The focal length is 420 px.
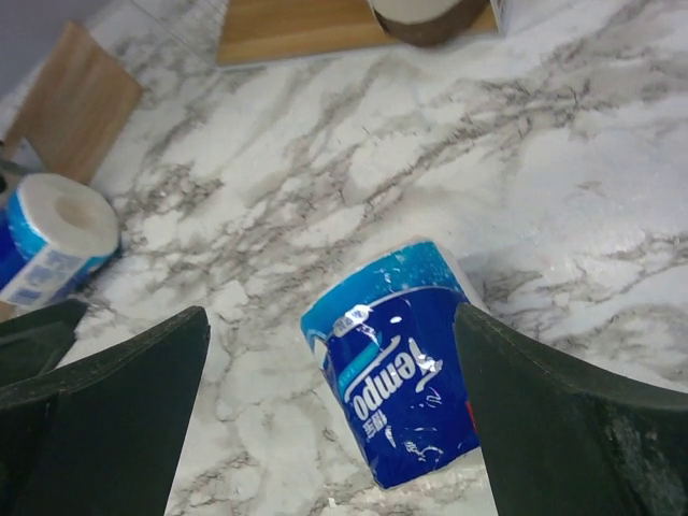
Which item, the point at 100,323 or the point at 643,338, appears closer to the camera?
the point at 643,338

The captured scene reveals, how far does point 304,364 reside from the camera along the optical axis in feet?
1.179

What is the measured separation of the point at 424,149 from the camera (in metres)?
0.338

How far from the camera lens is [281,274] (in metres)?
0.384

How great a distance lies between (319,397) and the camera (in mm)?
349

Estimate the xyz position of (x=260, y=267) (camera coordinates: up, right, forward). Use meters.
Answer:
(-0.006, -0.081, 0.395)

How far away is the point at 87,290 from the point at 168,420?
478 mm

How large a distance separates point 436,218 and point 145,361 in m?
0.259

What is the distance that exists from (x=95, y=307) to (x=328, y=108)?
1.191 ft

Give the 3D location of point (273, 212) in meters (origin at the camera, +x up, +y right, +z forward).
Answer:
(0.045, -0.069, 0.398)

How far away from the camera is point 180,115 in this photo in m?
0.479

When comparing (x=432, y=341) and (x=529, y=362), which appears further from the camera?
(x=432, y=341)

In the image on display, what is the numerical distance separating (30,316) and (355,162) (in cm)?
26.1

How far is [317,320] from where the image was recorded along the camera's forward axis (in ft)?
0.806

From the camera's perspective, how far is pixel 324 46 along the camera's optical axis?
1.260 ft

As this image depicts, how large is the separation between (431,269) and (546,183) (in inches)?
4.92

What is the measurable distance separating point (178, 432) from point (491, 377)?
8.9cm

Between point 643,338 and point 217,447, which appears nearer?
point 643,338

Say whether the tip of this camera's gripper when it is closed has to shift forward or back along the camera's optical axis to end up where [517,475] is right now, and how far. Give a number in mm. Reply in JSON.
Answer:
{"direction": "back", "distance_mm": 55}

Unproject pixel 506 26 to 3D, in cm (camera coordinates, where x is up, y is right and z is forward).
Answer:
(18.0, 12.3, 32.1)

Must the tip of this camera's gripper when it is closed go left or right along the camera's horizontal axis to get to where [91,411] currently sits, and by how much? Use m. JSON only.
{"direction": "left", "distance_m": 0.043}

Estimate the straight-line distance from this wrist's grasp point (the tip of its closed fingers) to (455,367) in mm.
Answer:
89

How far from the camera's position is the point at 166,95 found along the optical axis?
1.628 ft

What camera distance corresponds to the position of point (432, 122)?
0.338 m

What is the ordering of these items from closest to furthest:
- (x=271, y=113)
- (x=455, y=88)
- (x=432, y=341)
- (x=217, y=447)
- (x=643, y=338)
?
(x=432, y=341)
(x=643, y=338)
(x=455, y=88)
(x=217, y=447)
(x=271, y=113)

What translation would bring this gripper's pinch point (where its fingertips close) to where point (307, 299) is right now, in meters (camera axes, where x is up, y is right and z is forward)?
(-0.014, -0.028, 0.218)

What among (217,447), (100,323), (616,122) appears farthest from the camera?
(100,323)
